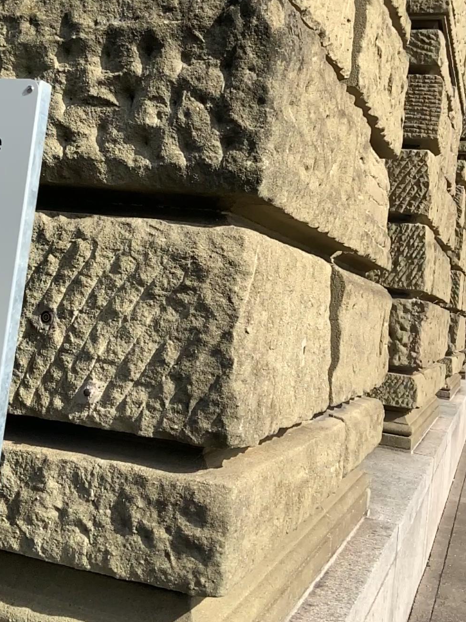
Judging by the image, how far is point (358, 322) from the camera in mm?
2802

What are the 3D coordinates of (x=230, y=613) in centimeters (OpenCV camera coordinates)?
(-1, 69, 180)

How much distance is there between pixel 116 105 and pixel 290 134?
0.39 meters

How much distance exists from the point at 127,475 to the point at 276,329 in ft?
1.63

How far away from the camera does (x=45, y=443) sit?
1.65 metres

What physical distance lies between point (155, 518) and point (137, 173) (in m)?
0.69

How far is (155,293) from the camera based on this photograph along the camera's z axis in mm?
1560

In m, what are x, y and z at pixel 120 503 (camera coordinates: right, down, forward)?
(-0.22, 0.38, 1.53)

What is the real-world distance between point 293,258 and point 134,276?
48 centimetres

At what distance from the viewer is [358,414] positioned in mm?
2779

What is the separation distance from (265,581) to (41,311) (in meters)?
0.92

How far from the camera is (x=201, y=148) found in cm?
153

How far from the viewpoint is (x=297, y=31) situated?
166cm

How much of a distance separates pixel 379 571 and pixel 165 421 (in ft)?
4.56

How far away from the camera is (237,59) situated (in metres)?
1.52

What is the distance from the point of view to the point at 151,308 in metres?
1.56

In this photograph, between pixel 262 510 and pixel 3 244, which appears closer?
pixel 3 244

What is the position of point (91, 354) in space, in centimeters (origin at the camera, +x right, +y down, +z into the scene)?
(-29, 9, 160)

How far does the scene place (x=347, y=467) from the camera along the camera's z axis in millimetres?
2690
